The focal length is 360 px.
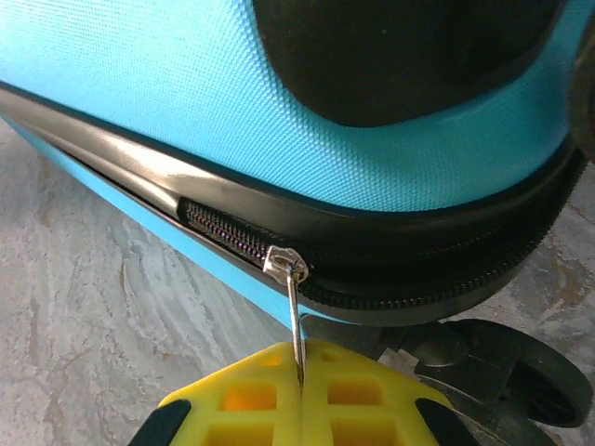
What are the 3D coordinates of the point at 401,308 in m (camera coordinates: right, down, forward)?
(0.023, 0.019, 0.082)

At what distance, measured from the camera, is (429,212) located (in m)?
0.071

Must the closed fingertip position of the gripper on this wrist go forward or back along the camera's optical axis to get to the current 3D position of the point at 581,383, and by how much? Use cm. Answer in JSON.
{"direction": "forward", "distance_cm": 3.6}

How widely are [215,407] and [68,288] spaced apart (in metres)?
0.220

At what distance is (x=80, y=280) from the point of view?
0.237 m

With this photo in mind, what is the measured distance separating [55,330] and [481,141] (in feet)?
0.822

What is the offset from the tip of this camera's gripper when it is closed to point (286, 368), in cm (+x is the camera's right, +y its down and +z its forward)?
(-0.4, -0.5, -1.8)

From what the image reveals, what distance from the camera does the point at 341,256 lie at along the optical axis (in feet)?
0.270

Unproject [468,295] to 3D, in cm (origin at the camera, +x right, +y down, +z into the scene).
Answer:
(3.8, 1.6, 8.1)

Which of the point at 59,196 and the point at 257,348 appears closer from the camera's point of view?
the point at 257,348

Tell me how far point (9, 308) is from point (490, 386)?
272 mm

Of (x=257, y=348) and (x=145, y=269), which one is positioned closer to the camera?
(x=257, y=348)

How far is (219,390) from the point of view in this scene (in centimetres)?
6.8

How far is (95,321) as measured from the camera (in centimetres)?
22.0

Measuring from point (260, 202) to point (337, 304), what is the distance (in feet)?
0.096

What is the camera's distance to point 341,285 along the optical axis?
8.5 centimetres

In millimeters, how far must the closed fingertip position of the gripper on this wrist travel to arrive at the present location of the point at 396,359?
116

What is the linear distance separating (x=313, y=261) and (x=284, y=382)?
0.027 metres

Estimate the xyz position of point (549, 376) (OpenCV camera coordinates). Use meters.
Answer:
(0.087, 0.053, 0.125)

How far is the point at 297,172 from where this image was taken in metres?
0.072

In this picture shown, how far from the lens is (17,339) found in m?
0.217

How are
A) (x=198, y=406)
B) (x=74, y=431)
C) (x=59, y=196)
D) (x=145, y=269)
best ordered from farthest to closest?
(x=59, y=196) > (x=145, y=269) > (x=74, y=431) > (x=198, y=406)

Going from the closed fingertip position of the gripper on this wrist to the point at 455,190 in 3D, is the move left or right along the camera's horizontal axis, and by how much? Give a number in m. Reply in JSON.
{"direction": "right", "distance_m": 0.029}

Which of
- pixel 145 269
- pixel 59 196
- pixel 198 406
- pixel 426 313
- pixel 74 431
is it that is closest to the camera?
pixel 198 406

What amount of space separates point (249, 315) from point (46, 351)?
0.122 meters

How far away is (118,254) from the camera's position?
0.247 meters

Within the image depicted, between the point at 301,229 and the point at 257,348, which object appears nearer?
the point at 301,229
